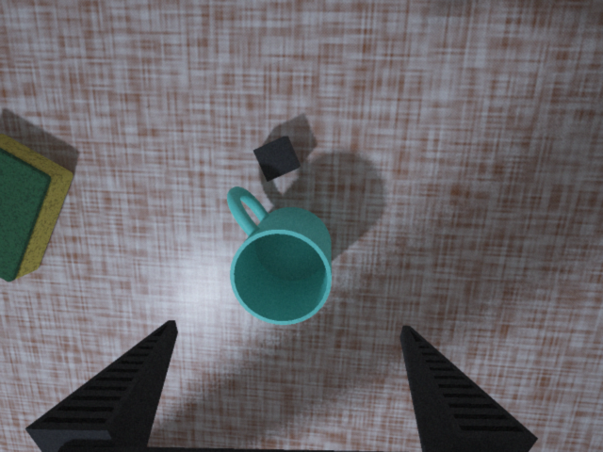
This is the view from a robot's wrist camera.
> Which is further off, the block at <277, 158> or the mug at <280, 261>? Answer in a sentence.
The mug is farther.
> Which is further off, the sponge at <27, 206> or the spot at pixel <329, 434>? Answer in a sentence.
The spot at pixel <329, 434> is farther.
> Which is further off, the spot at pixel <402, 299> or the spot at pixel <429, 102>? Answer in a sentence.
The spot at pixel <402, 299> is farther.
